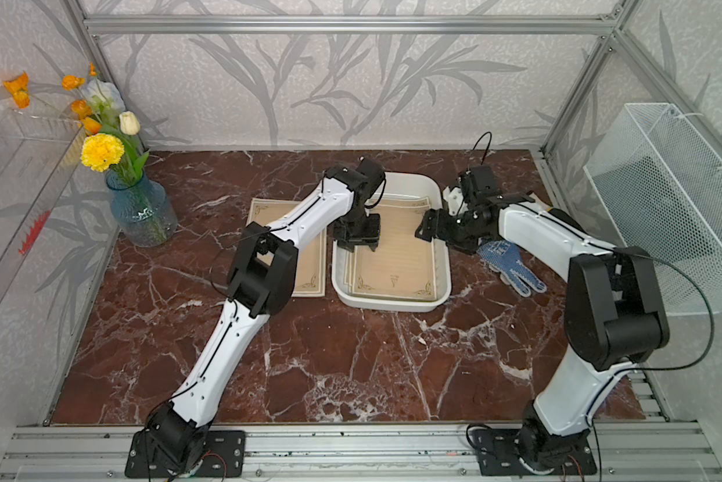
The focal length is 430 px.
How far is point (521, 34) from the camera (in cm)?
101.4
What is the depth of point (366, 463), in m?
0.746
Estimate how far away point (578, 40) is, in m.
1.015
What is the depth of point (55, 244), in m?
0.903
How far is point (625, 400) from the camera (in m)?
0.812
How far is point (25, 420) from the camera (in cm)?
81.5
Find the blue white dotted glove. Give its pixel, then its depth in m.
(500, 257), 0.990 m
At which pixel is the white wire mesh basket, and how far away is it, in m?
(654, 202), 0.866 m
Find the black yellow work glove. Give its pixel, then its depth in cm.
(557, 213), 106.8 cm
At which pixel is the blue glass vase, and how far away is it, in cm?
(143, 214), 94.6 cm
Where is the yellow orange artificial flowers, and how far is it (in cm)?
(111, 144), 79.0 cm
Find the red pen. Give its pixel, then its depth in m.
(39, 224), 0.683 m
